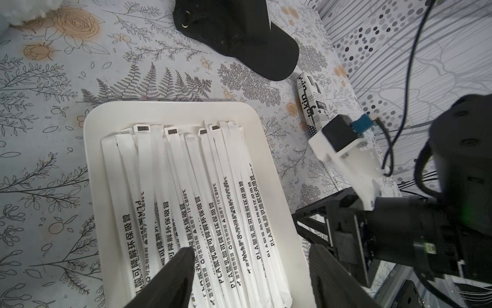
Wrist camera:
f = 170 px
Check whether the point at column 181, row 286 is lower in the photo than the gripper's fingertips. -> Yes.
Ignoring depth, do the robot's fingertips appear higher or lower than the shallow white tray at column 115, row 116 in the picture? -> In the picture, the robot's fingertips appear lower than the shallow white tray at column 115, row 116.
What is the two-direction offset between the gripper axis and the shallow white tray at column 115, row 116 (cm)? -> Move 13.0 cm left and 4.4 cm up.
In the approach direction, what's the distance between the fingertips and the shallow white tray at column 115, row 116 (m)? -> It's 0.105 m.
